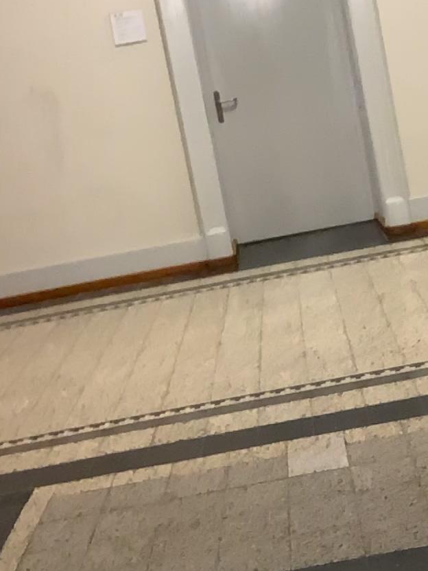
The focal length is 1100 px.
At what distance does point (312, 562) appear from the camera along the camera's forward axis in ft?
9.83

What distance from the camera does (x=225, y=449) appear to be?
154 inches

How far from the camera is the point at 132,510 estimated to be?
3.55m

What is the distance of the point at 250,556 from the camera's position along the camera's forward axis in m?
3.09

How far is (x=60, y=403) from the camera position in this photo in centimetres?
482

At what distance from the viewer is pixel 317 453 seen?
372 cm
